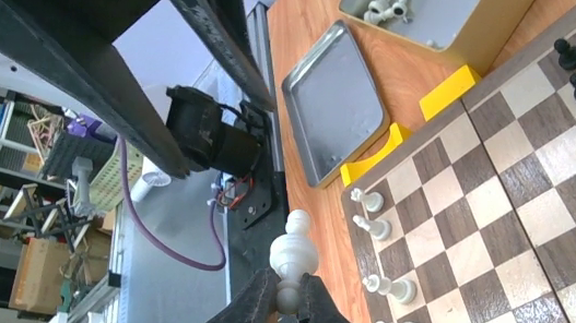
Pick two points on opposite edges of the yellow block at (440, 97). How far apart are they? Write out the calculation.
Real size ≈ 5.2 cm
Opposite edges: (422, 112), (474, 71)
Size in pixels = √((474 - 422)² + (112 - 71)²) = 66 px
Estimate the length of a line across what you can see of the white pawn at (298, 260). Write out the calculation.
Real size ≈ 1.5 cm
Opposite edges: (271, 266), (318, 257)
Size in pixels = √((318 - 271)² + (266 - 257)²) = 48 px
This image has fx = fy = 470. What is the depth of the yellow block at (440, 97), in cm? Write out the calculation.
Distance from the camera = focal length · real size / size in pixels = 470 · 5.2 / 66 = 37.0 cm
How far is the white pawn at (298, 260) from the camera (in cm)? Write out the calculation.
Distance from the camera = focal length · real size / size in pixels = 470 · 1.5 / 48 = 14.7 cm
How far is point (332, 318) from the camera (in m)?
0.101
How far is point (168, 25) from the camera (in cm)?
79.8
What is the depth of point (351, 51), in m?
0.548
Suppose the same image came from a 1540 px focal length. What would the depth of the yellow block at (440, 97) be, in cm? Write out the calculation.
Distance from the camera = focal length · real size / size in pixels = 1540 · 5.2 / 66 = 121.3 cm
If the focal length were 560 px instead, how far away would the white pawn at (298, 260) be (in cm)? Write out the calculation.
Distance from the camera = focal length · real size / size in pixels = 560 · 1.5 / 48 = 17.5 cm
